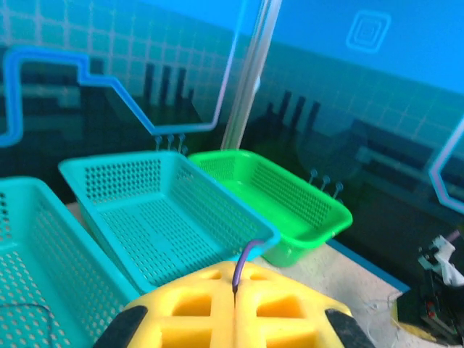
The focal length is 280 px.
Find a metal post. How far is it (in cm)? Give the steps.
Location: (251, 69)
Edges: (241, 71), (259, 76)
Span in the image = √((259 − 241)² + (76 − 71)²) = 19 px
Actual span ≈ 5.0 cm
Depth = focal length × actual span ÷ span in the image = 280 × 5.0 ÷ 19 = 73.7 cm
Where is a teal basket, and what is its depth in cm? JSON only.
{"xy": [63, 290], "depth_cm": 38.0}
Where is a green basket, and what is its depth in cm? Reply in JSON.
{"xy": [307, 215], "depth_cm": 72.8}
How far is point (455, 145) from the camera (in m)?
0.546
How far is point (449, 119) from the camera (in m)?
0.545
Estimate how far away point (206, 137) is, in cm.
80.3
